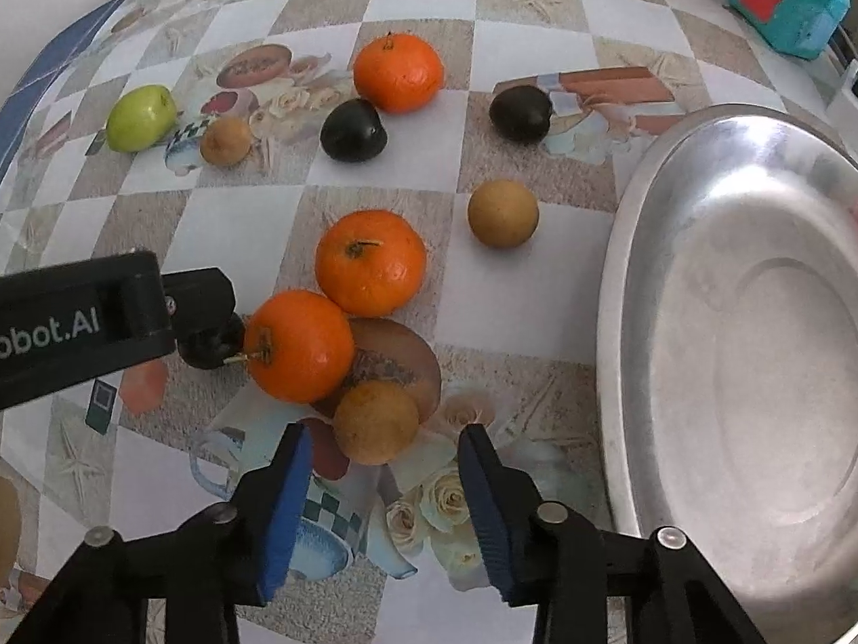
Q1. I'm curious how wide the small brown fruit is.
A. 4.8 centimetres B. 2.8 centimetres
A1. B

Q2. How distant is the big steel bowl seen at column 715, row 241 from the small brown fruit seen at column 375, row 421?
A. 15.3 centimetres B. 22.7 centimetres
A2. A

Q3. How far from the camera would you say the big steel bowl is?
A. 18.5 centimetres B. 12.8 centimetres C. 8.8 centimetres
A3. B

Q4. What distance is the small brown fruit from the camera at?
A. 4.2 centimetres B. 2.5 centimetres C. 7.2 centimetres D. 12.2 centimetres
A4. D

